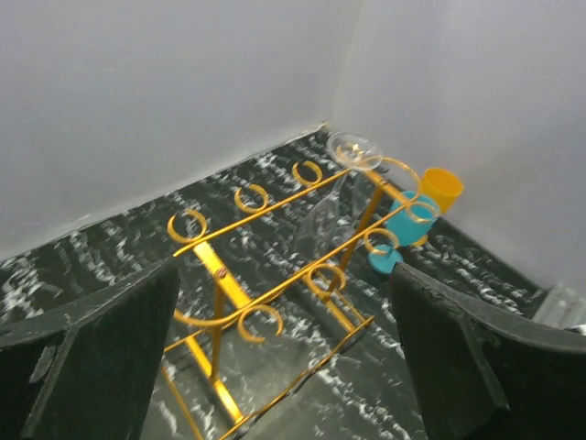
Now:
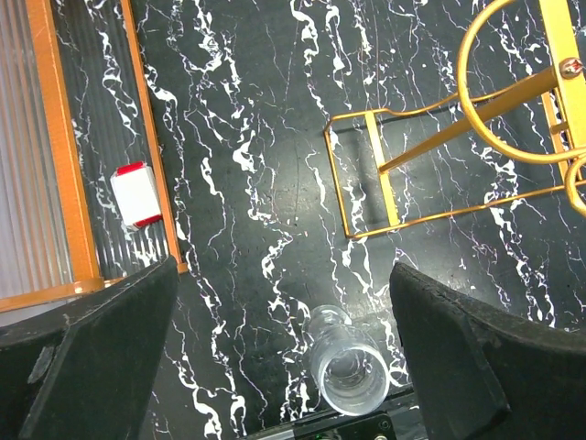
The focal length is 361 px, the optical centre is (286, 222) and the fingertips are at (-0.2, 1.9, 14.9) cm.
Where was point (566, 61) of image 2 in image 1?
[218, 271]
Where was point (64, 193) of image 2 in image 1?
out of view
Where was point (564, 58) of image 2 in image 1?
[216, 269]
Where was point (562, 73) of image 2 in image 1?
[218, 276]
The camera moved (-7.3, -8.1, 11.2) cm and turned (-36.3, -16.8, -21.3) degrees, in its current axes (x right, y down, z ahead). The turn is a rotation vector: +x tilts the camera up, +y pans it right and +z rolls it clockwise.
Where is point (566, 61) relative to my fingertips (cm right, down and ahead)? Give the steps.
Same point in image 1: (218, 271)
Lens distortion: small
With the camera's turn undone = (218, 271) rotated by (36.3, 16.8, 21.3) degrees = (357, 19)
Shift in x = 357 - 566 = -209 px
Pixels from centre = 357 - 286 = 71 px
Depth = (focal length * move right - pixels from centre * move ahead) / shift = (361 * (-7.3) - 71 * 11.2) / (-209) = (-2635.3 - 795.2) / (-209) = -3430.5 / (-209) = 16.4 cm
Right of the camera ~ 12.9 cm
Down from the camera ~ -7.5 cm
Offset = (right, down, depth) - fingertips = (12.9, -7.5, 16.4) - (-0.2, 1.9, 14.9) = (13.1, -9.4, 1.5) cm
If I closed now, would that point be between the fingertips? no
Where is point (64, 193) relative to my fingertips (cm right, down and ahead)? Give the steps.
Same point in image 1: out of view, so can't triangulate
Depth by eye ~ 32.2 cm
Right of the camera ~ -20.1 cm
Down from the camera ~ -2.6 cm
Offset = (right, down, depth) - fingertips = (-20.1, -2.6, 32.2) - (-0.2, 1.9, 14.9) = (-19.9, -4.5, 17.3) cm
If I closed now, would that point be between the fingertips? no
